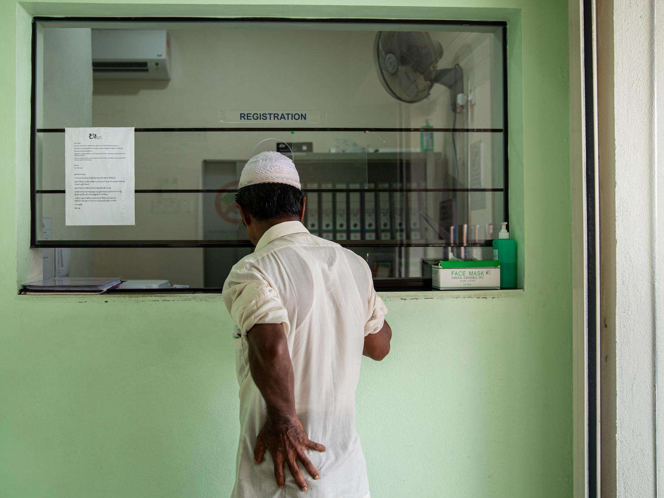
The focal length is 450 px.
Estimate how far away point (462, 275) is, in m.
1.76
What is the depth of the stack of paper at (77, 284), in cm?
169.4
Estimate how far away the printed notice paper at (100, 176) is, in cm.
181.2
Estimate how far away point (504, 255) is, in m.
1.80
